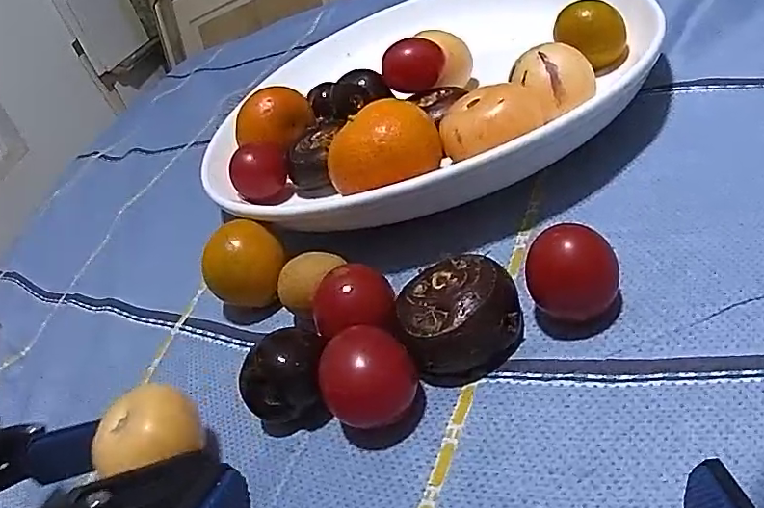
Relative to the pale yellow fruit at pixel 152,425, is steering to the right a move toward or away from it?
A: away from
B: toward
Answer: A
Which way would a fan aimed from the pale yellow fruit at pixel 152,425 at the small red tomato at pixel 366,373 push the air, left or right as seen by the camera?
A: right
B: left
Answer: A
